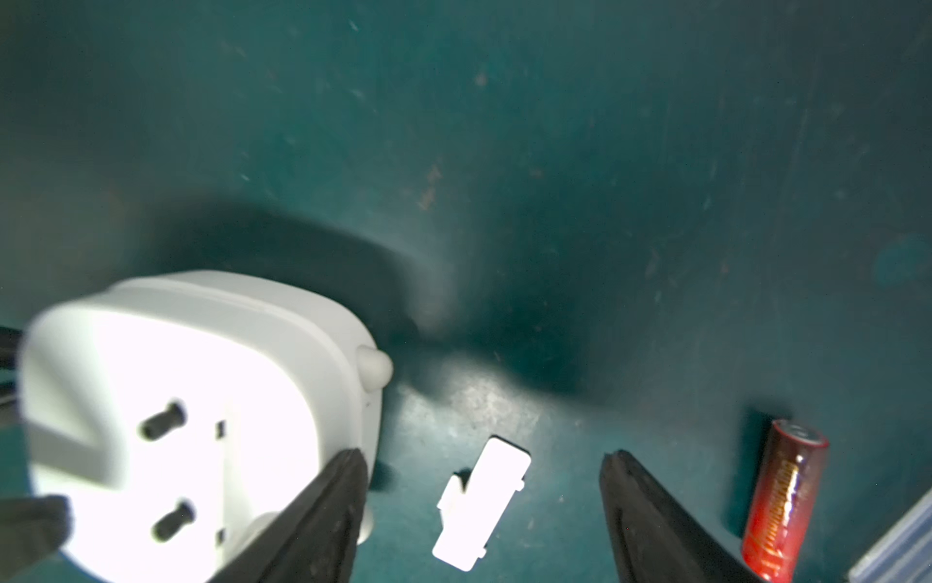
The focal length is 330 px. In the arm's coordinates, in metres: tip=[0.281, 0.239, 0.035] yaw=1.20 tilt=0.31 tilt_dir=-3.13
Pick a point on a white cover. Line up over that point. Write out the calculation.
White cover: pixel (482, 504)
Where the gripper would land: (494, 413)
Gap right in the image: about -0.004 m
Gap up in the image: about -0.037 m
Image right, in the arm's axes = (cos(yaw), sin(yaw)) = (cos(1.20), sin(1.20)) = (0.362, 0.932)
Image up, in the arm's axes = (-sin(yaw), cos(yaw)) = (-0.932, 0.362)
Move = gap right * image right + gap up * image up = -0.004 * (0.362, 0.932) + (-0.037) * (-0.932, 0.362) = (0.033, -0.017) m
Goal = tip + move = (0.281, 0.239) + (0.033, -0.017) = (0.314, 0.222) m
Length of the move = sqrt(0.033^2 + (-0.017)^2) = 0.037 m
Lined up before moving (within 0.02 m)? 0.037 >= 0.02, so no
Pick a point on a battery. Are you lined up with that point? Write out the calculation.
Battery: pixel (784, 499)
Where the gripper would land: (494, 413)
Gap right in the image: about 0.096 m
Gap up in the image: about -0.015 m
Image right, in the arm's axes = (cos(yaw), sin(yaw)) = (cos(1.20), sin(1.20)) = (0.362, 0.932)
Image up, in the arm's axes = (-sin(yaw), cos(yaw)) = (-0.932, 0.362)
Move = gap right * image right + gap up * image up = 0.096 * (0.362, 0.932) + (-0.015) * (-0.932, 0.362) = (0.049, 0.084) m
Goal = tip + move = (0.281, 0.239) + (0.049, 0.084) = (0.330, 0.323) m
Length of the move = sqrt(0.049^2 + 0.084^2) = 0.097 m
Lined up (within 0.02 m)? 0.097 >= 0.02, so no
